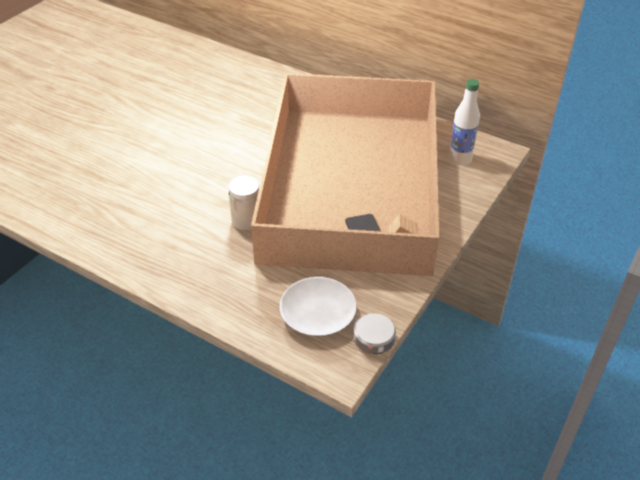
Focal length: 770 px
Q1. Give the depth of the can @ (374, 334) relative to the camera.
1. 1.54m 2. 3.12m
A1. 1

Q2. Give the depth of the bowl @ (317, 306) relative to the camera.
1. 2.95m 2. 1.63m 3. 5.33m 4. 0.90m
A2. 2

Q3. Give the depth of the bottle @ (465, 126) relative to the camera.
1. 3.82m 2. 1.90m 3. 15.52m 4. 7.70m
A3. 2

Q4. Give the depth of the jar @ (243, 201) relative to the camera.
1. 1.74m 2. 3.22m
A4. 1

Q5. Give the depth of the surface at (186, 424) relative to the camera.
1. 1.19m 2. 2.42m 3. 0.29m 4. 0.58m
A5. 2

